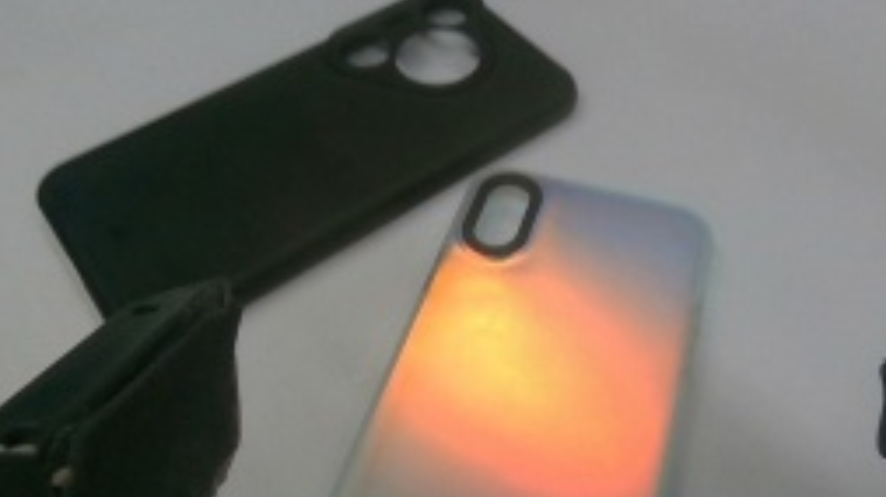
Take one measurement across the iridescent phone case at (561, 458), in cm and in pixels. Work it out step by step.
Actual span ≈ 7.6 cm
Edges: (371, 415), (668, 483)
Apparent span = √((668 - 371)² + (483 - 415)²) = 305 px
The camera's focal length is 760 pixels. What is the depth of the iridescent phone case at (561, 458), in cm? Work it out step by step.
Depth = focal length · actual span / apparent span = 760 · 7.6 / 305 = 18.9 cm
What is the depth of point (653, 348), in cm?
20.5
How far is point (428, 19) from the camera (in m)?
0.27
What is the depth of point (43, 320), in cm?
21.2
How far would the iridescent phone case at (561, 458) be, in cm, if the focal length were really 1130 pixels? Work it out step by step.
Depth = focal length · actual span / apparent span = 1130 · 7.6 / 305 = 28.2 cm
